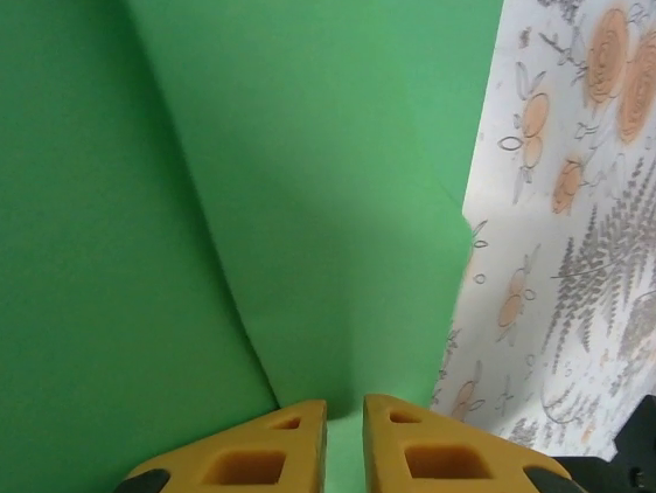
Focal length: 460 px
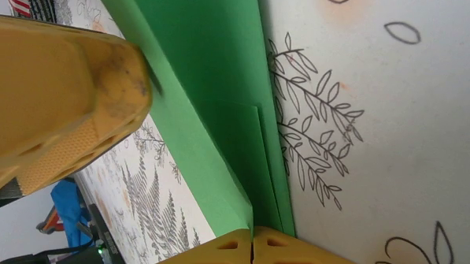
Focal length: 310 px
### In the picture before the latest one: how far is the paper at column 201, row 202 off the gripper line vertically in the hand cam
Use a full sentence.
Seen from the wrist camera, the paper at column 201, row 202 sits off the gripper axis vertically, at 5.0 cm up.

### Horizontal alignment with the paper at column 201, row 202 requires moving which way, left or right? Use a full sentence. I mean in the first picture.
To bring the tool in line with the paper at column 201, row 202, nudge it left.

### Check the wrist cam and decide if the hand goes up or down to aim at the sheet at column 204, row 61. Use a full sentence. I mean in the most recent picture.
Pointing the TCP at the sheet at column 204, row 61 means moving it in the image up.

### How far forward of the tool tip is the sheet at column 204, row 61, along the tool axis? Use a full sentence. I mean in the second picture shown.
Projected onto the approach axis, the distance from the fingertips to the sheet at column 204, row 61 comes to 1.6 cm.

